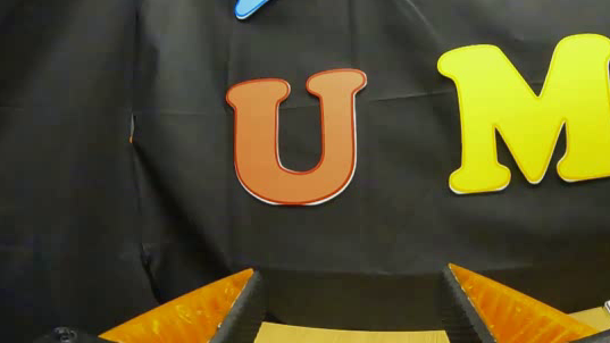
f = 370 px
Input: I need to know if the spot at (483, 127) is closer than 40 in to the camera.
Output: Yes
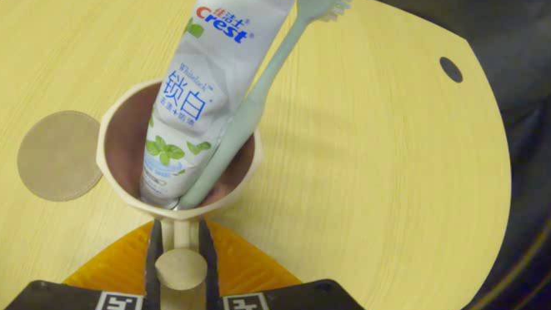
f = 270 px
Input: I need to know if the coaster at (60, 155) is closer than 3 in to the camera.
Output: No
